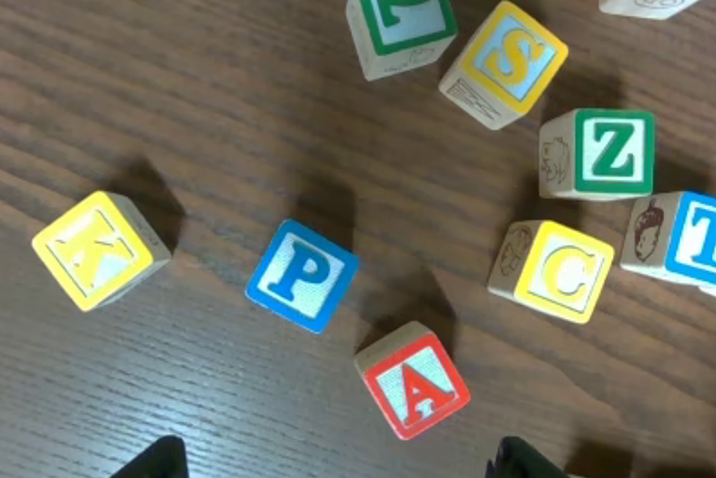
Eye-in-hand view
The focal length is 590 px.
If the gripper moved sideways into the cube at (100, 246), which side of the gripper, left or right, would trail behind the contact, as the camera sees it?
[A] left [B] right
[B]
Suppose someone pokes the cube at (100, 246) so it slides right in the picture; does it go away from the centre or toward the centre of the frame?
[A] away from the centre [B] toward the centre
[B]
